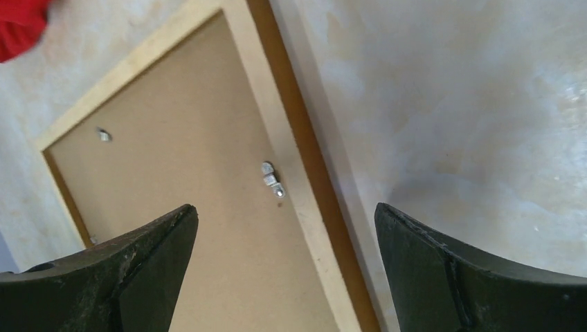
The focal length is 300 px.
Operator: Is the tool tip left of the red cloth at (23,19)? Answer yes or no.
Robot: No
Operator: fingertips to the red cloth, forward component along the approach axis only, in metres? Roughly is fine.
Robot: The red cloth is 0.18 metres ahead.
